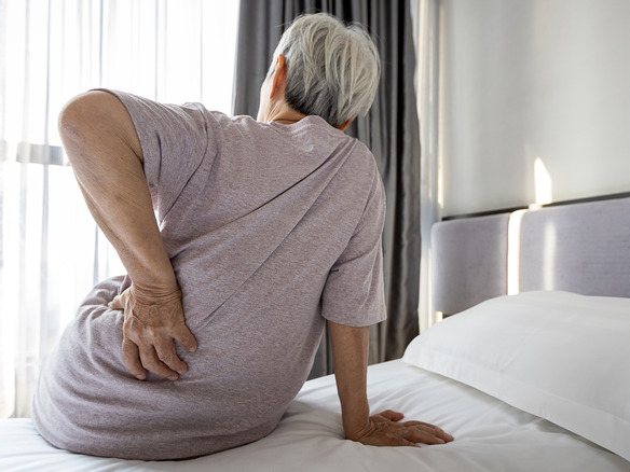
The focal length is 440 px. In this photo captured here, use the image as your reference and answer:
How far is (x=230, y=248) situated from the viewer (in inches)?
30.0

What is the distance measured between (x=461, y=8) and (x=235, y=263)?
86.9 inches

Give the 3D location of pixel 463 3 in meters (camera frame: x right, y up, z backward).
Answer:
(0.78, 1.23, -2.31)

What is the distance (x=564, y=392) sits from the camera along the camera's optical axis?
93 centimetres

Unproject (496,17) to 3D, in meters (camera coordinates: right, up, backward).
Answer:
(0.86, 1.04, -2.09)

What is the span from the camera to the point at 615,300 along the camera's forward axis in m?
1.16

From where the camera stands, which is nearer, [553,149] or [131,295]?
[131,295]

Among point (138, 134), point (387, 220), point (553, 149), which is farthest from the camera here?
point (387, 220)

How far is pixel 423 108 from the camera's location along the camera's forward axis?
2482 mm

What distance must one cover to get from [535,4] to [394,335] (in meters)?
1.66

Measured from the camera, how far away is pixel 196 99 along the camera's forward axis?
200 centimetres

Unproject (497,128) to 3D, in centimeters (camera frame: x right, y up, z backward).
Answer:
(86, 51, -207)

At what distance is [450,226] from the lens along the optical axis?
85.4 inches

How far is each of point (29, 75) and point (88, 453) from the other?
1.55 metres

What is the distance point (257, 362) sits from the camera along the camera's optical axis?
808 millimetres

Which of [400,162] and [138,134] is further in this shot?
[400,162]

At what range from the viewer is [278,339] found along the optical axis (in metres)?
0.82

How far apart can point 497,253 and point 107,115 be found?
1.66 m

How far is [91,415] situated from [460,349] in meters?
0.95

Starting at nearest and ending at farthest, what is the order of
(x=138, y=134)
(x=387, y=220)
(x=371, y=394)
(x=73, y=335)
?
1. (x=138, y=134)
2. (x=73, y=335)
3. (x=371, y=394)
4. (x=387, y=220)

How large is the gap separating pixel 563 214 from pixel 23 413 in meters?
2.15

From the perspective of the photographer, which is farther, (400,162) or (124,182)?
(400,162)

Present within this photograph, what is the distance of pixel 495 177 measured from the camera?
2072 mm
